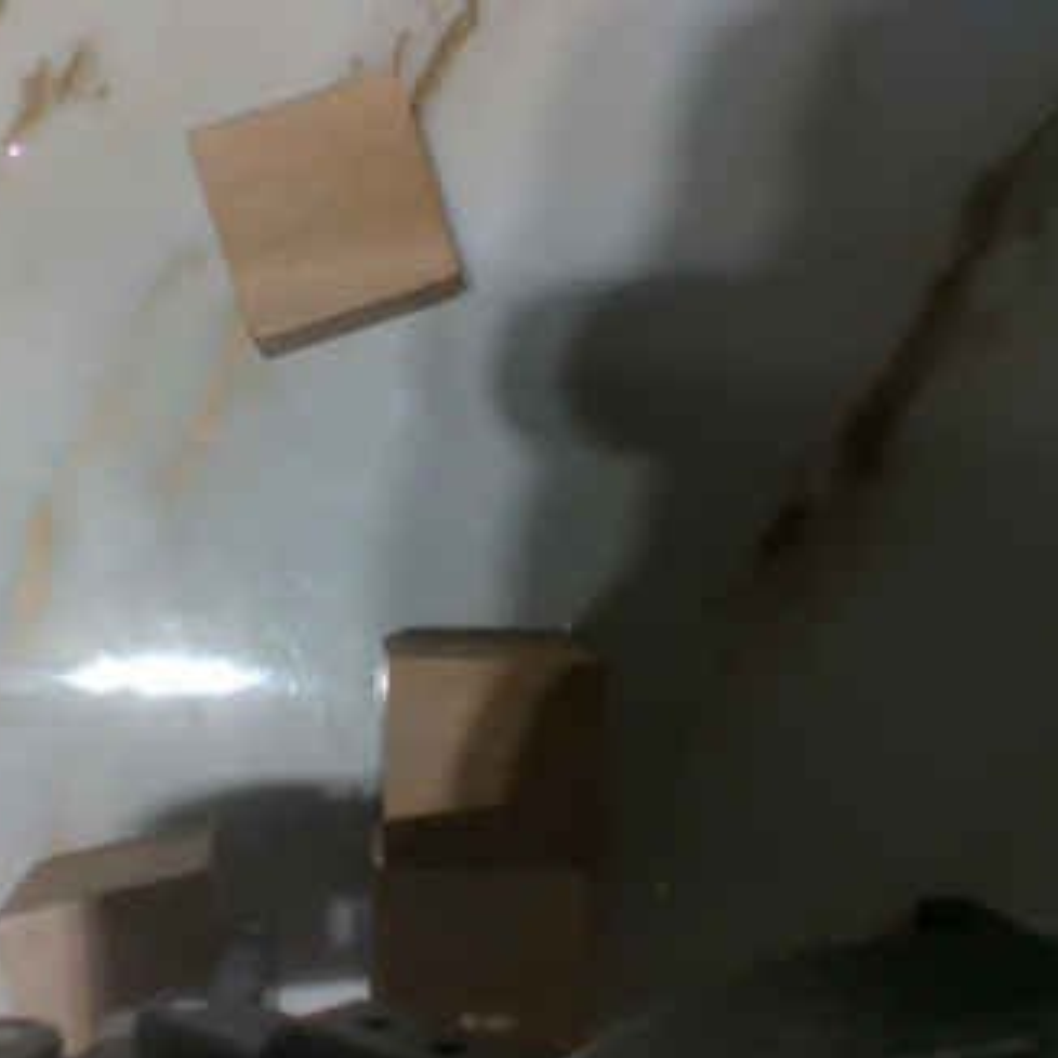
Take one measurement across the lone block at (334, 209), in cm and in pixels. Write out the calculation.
Physical size ≈ 3.0 cm
Endpoints: (221, 248), (433, 177)
Size in pixels = √((433 − 221)² + (248 − 177)²) = 224 px
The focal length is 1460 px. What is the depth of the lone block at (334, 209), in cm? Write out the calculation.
Depth = focal length × physical size ÷ size in pixels = 1460 × 3.0 ÷ 224 = 19.6 cm
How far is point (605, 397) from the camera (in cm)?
22.8
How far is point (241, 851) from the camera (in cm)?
23.2
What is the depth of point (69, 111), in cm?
22.5
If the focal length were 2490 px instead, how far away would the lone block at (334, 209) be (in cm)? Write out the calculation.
Depth = focal length × physical size ÷ size in pixels = 2490 × 3.0 ÷ 224 = 33.3 cm
